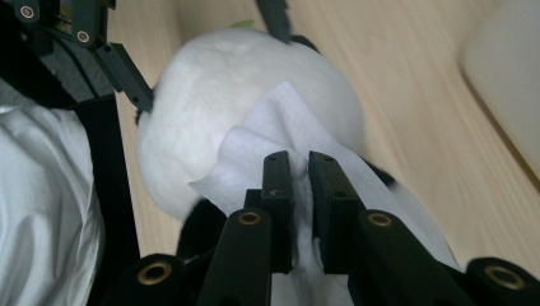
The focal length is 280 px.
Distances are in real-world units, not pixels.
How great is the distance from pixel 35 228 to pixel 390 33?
1.301 ft

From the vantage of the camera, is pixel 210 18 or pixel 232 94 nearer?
pixel 232 94

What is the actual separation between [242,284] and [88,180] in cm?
35.4

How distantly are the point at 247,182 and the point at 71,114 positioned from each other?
0.39 metres

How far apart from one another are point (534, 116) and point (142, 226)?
11.89 inches

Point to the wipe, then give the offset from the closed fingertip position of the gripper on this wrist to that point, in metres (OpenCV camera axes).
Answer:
(280, 145), offset (-0.004, -0.011, -0.006)

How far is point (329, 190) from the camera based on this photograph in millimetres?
78

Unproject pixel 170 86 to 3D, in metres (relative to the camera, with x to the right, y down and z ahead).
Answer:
(-0.053, -0.036, 0.147)

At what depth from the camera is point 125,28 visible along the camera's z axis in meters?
0.28

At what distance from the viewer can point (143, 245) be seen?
22.1 cm

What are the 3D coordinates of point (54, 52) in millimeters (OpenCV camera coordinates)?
(-865, -407, 1104)

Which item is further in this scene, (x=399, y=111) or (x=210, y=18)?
(x=210, y=18)

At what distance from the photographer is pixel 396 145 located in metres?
0.23

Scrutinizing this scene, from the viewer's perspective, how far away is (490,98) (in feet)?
0.72

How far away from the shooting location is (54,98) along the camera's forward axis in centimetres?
48.9

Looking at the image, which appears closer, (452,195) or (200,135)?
(200,135)

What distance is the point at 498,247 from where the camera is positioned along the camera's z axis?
20.7cm

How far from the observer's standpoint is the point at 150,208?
228 mm
